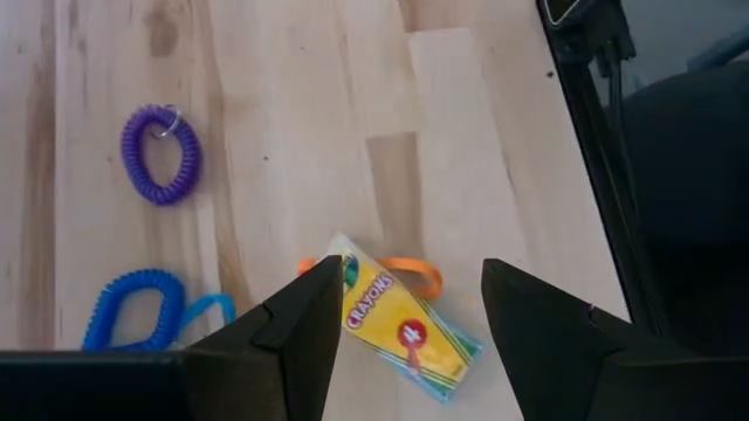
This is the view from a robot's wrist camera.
<question>Identify whether the purple coil at pixel [162, 194] is left or right of the gripper in the image.</question>
<answer>left</answer>
<question>How far is the yellow crayon pack at pixel [391, 319] from where the fingertips are?</question>
<answer>0.093 metres</answer>
<question>How far is it, along the gripper's heading, from the fingertips to the purple coil at pixel [162, 194]?</question>
<answer>0.107 metres</answer>
